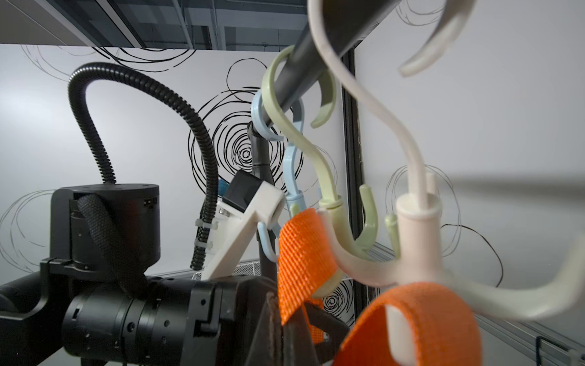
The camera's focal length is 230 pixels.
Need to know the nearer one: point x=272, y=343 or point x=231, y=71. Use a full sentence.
Between point x=272, y=343 and point x=231, y=71, the lens is nearest to point x=272, y=343.

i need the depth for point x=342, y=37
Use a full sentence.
The estimated depth of point x=342, y=37 from the camera is 7.7 centimeters.

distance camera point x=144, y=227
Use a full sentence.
From the lens, point x=144, y=227 is about 16.5 centimeters away.

